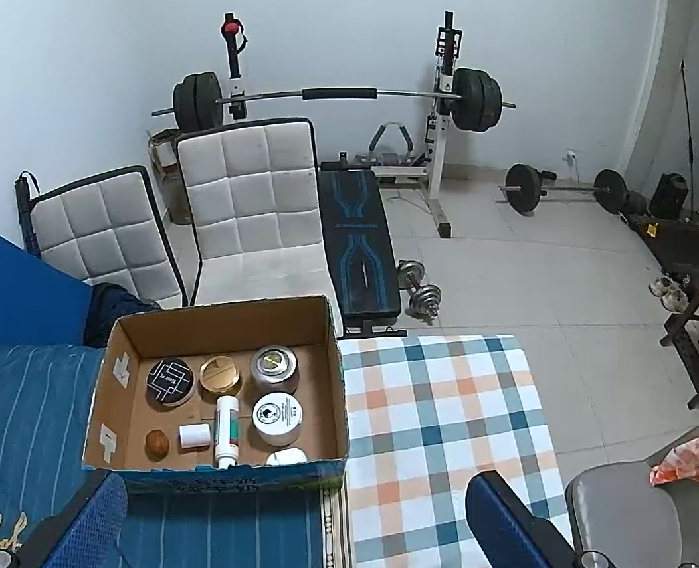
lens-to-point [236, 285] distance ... 118 centimeters
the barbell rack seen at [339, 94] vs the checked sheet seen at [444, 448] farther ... The barbell rack
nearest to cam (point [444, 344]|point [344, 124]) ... Point [444, 344]
